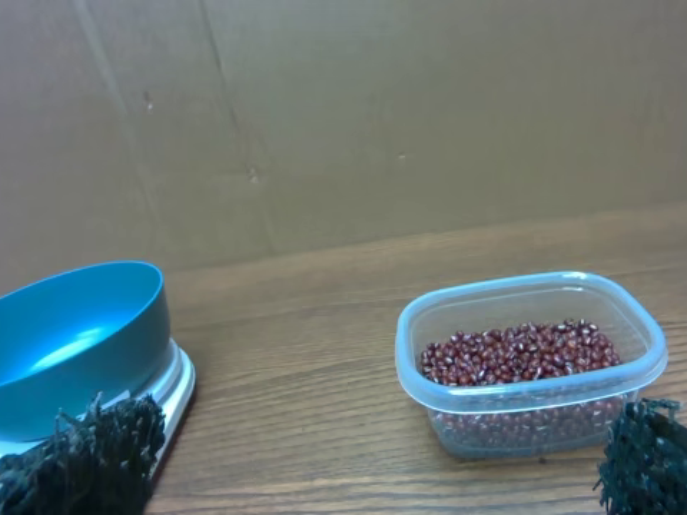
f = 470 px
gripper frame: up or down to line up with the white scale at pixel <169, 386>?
Down.
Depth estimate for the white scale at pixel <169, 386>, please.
Approximately 36.8 cm.
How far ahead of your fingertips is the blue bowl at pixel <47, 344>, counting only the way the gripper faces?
Approximately 26.2 cm.
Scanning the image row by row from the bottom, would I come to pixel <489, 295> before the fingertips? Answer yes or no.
No.
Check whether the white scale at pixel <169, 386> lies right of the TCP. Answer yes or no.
No.
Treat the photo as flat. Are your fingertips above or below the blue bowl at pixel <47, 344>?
Below.
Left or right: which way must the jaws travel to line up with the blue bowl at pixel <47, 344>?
Left.
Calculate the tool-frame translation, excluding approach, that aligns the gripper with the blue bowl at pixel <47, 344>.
30.2 cm to the left / 16.8 cm down.
